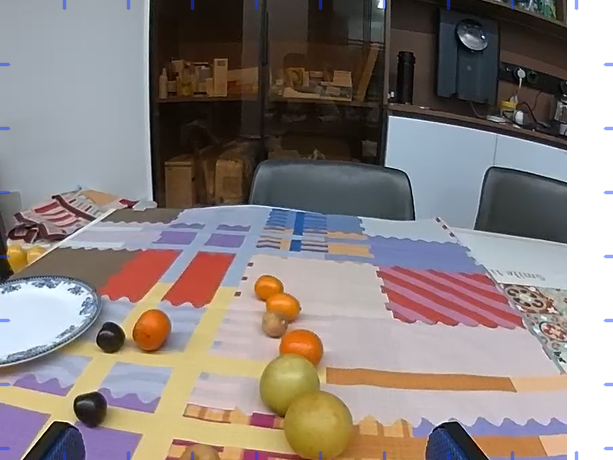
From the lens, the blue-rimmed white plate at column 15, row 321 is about 0.4 m away.
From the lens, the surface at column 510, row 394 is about 0.3 m away.
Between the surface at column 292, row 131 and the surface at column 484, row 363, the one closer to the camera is the surface at column 484, row 363.
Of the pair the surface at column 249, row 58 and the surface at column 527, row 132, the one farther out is the surface at column 249, row 58.
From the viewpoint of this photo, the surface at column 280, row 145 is 1.5 m away.
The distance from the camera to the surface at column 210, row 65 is 1.5 m.
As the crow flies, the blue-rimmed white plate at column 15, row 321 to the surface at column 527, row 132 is 1.5 m.
